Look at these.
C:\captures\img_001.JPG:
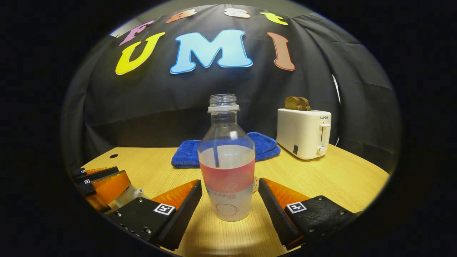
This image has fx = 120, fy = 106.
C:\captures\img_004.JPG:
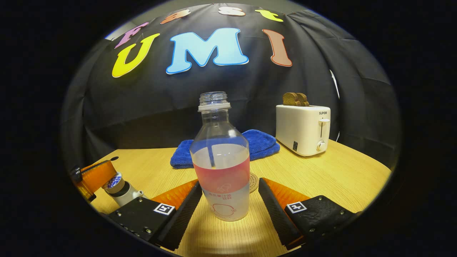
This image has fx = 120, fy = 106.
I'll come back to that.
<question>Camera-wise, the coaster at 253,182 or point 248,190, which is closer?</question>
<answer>Point 248,190</answer>
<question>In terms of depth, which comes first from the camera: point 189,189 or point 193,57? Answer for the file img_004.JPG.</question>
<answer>Point 189,189</answer>
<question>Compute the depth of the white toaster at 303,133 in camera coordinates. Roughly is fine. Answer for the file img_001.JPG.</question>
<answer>0.27 m</answer>
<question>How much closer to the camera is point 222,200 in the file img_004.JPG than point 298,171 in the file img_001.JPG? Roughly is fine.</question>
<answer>0.14 m</answer>
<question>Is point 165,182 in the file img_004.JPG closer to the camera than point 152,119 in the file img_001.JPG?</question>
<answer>Yes</answer>
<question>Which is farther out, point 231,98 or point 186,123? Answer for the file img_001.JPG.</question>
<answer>Point 186,123</answer>
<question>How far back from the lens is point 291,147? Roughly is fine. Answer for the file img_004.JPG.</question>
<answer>0.33 m</answer>
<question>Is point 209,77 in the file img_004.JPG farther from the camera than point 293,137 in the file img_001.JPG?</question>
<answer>Yes</answer>
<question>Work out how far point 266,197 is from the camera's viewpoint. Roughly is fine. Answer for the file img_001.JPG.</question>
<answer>0.10 m</answer>
